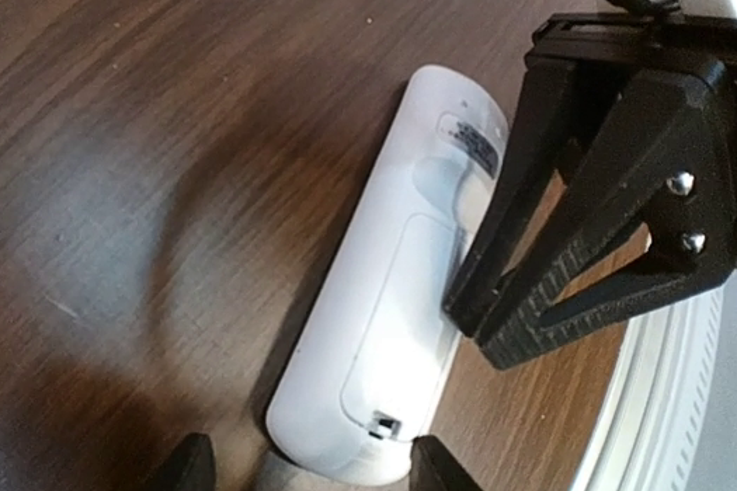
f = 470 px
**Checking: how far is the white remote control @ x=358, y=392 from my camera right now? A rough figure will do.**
11 cm

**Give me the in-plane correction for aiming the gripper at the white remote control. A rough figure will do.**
1 cm right and 0 cm up

